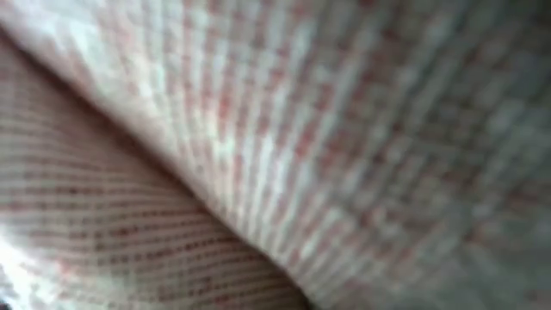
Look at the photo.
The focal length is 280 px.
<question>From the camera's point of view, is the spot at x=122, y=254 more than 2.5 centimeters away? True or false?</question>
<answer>True.</answer>
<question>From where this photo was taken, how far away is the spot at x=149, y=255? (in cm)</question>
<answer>Approximately 5.7 centimeters.</answer>
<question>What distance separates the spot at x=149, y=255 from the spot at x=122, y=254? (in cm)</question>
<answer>Approximately 0.5 centimeters.</answer>
